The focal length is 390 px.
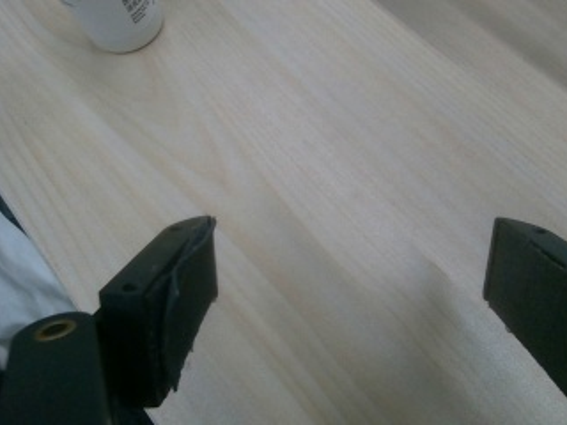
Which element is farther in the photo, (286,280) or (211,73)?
(211,73)

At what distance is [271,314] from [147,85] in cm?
9.8

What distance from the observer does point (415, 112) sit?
13.7cm

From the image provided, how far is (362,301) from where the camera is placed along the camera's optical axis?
119 mm

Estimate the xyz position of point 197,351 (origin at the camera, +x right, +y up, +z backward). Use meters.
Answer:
(-0.026, -0.043, -0.120)

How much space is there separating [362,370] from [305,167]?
0.225 ft

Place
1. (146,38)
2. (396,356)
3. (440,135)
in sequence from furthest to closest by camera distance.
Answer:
1. (146,38)
2. (440,135)
3. (396,356)

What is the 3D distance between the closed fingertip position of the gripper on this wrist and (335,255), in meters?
0.014

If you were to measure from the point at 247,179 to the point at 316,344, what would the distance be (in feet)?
0.195

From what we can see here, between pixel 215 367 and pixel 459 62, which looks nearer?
pixel 215 367

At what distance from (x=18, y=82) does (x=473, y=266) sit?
0.182m

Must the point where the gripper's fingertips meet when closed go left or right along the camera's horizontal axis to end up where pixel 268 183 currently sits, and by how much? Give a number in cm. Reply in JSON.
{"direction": "left", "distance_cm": 2.3}

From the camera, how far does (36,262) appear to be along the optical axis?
205 millimetres

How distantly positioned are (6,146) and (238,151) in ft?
0.285

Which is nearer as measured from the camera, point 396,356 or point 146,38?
point 396,356

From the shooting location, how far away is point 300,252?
4.95 inches

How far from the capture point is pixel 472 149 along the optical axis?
0.429 feet

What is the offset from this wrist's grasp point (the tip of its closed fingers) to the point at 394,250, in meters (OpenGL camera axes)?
(0.018, -0.004, -0.012)

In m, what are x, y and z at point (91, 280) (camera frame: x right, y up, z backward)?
(-0.062, -0.022, -0.130)

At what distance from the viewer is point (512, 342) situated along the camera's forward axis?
0.111m

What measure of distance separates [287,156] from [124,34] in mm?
81

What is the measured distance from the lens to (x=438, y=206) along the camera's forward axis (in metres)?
0.126

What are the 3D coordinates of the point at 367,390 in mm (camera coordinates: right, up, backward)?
(25, -53, -111)

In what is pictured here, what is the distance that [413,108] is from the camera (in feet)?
0.452

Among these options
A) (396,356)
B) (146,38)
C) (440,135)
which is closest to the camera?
(396,356)

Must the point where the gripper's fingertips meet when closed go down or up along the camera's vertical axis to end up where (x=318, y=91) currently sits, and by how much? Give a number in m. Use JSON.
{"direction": "up", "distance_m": 0.054}

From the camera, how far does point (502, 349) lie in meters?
0.111
